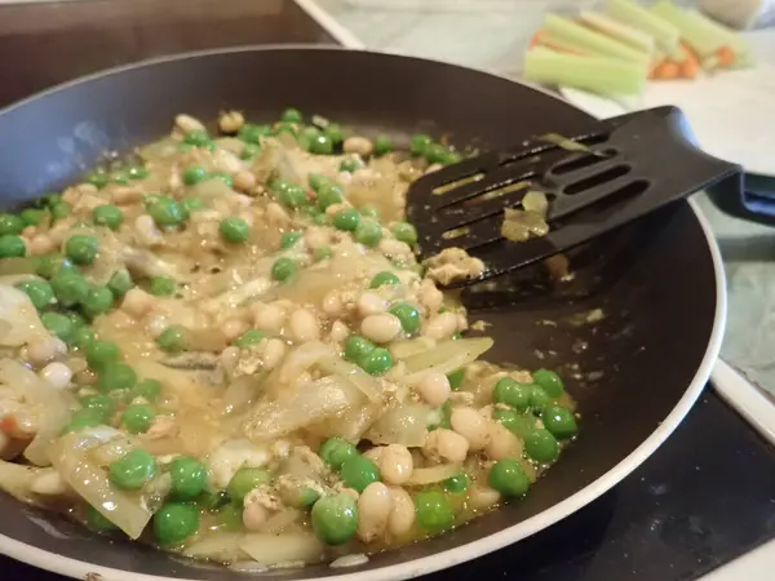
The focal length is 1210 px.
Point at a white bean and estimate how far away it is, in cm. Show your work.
Position in the image: (373, 511)
Edges: (367, 541), (380, 482)
Size in the image = sqrt((380 - 367)^2 + (541 - 482)^2) = 60 px
Physical size: about 1.2 cm
Distance = focal length * physical size / size in the image = 1210 * 1.2 / 60 = 24.2 cm
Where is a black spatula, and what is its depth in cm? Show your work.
Position in the image: (570, 187)
Edges: (417, 226), (735, 164)
Size in the image = sqrt((735 - 417)^2 + (226 - 164)^2) = 324 px
Physical size: about 8.1 cm
Distance = focal length * physical size / size in the image = 1210 * 8.1 / 324 = 30.2 cm
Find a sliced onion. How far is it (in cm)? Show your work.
Position in the image: (97, 487)
Edges: (52, 444), (142, 530)
Size in the image = sqrt((142 - 52)^2 + (530 - 444)^2) = 124 px
Physical size: about 2.4 cm
Distance = focal length * physical size / size in the image = 1210 * 2.4 / 124 = 23.4 cm
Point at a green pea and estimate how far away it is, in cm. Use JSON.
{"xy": [335, 519], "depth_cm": 23.0}
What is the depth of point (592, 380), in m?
0.281
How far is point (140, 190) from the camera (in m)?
0.325
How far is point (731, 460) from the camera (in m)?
0.257
